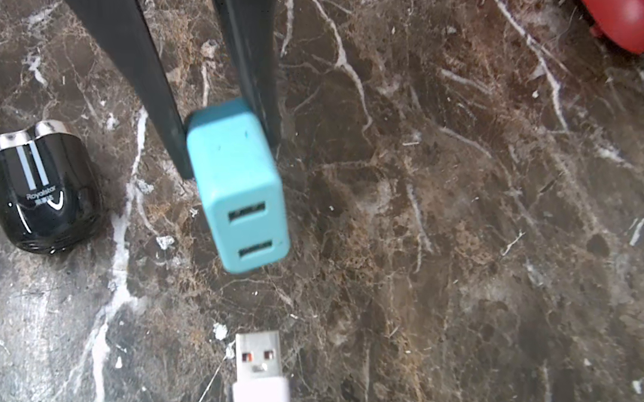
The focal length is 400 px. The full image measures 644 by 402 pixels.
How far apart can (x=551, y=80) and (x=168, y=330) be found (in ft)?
1.14

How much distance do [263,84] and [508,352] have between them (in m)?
0.21

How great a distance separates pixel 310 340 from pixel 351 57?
21.1 cm

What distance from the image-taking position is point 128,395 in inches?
7.58

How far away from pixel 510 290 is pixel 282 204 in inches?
7.88

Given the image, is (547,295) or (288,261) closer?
(288,261)

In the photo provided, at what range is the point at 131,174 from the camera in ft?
0.83

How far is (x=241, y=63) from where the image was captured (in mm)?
139

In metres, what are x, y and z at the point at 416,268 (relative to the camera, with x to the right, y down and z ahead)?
(0.059, 0.042, 0.264)

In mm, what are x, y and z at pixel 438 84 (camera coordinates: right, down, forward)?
(87, -81, 342)

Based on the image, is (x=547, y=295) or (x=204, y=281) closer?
(x=204, y=281)

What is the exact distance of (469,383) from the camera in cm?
23.6

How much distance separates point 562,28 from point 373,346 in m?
0.32

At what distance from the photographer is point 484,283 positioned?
26.9 centimetres

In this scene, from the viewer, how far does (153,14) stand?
319 mm

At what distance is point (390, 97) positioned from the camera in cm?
32.6

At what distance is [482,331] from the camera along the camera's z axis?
25.3 centimetres

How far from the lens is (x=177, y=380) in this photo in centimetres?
20.2

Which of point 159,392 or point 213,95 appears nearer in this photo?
point 159,392

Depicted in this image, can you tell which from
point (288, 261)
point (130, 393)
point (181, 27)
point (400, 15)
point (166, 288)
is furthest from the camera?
point (400, 15)

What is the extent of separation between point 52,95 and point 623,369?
406mm

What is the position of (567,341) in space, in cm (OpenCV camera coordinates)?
(15.0, 8.3, 26.2)

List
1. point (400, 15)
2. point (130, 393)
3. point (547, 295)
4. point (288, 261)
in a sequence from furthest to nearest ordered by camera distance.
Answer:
point (400, 15) > point (547, 295) > point (288, 261) > point (130, 393)
